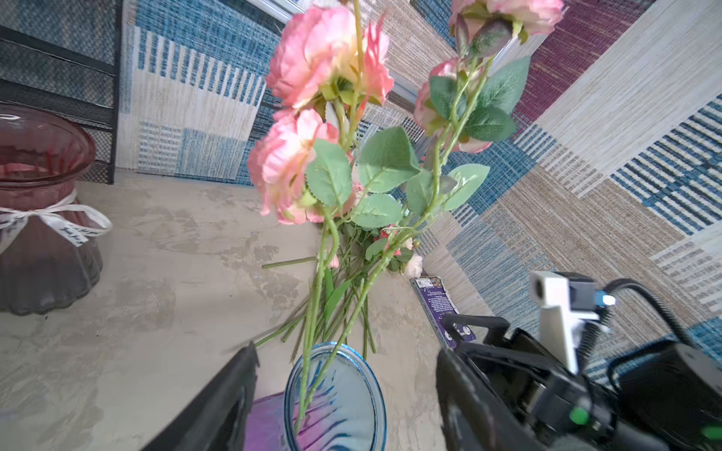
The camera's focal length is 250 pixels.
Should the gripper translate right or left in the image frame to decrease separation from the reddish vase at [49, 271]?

Left

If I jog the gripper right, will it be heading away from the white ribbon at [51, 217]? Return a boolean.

True

